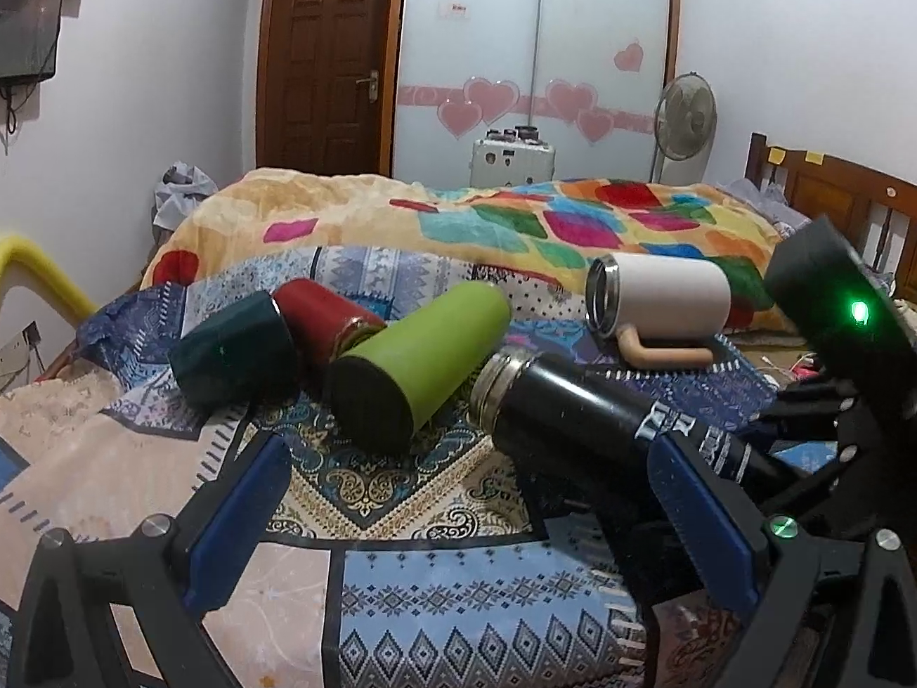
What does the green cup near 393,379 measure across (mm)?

60 mm.

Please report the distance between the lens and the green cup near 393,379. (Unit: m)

0.226 m.

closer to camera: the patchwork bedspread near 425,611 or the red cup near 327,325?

The patchwork bedspread.

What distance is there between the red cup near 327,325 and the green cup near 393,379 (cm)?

9.3 cm.

